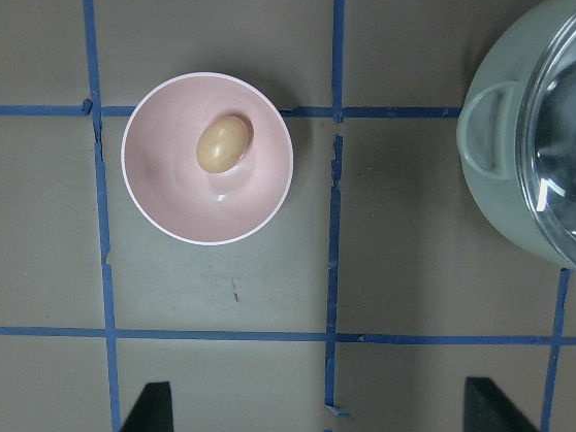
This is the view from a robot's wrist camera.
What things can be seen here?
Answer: A pink bowl with a small tan roundish object in it, a pale green pot with a clear lid, and blue tape lines on a grey surface.
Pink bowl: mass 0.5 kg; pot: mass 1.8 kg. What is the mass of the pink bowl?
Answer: 0.5 kg
How far from the point at (421, 177) is the point at (395, 135)? Measure in inches.
Answer: About 2.0 inches.
Please compute the straight-line distance between the pot seen at (497, 178) and the point at (492, 6). Measure in inches.
Answer: About 7.4 inches.
Report the depth value at the point at (332, 126). Measure in inches.
Answer: About 18.6 inches.
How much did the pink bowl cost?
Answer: Can't tell from the photo.
Could you estimate how far the pot seen at (497, 178) is from the camera? Measure in inches.
Answer: About 14.6 inches.
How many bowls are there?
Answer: One.
